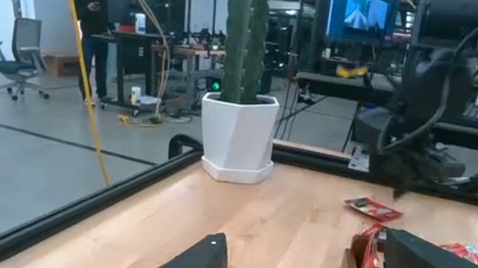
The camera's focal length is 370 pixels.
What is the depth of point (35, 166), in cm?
267.6
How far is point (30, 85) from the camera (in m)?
4.705
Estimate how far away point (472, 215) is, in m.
0.618
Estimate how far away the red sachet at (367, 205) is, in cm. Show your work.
Actual span ≈ 7.9 cm
Edge pixels: (351, 198), (395, 219)
Apparent span = sqrt((395 - 351)^2 + (219 - 198)^2) = 49 px
Distance = focal length * actual span / apparent span = 370 * 7.9 / 49 = 59.7 cm
